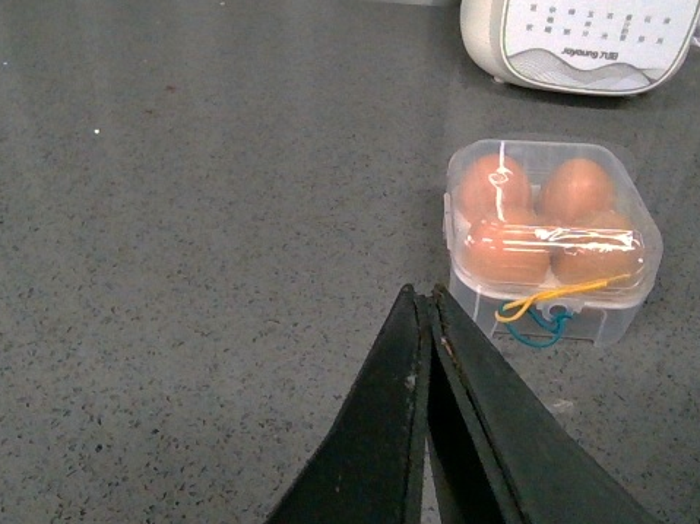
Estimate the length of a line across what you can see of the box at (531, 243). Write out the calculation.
True size ≈ 9.9 cm
Edge pixels: (447, 243), (661, 243)
Size in pixels = 661 - 447 = 214 px
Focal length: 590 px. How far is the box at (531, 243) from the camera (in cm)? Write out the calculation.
Distance = focal length * true size / size in pixels = 590 * 9.9 / 214 = 27.3 cm
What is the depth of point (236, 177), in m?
0.40
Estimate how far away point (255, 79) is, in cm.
53.8
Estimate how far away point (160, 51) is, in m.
0.58
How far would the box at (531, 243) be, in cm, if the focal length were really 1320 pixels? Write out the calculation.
Distance = focal length * true size / size in pixels = 1320 * 9.9 / 214 = 61.1 cm
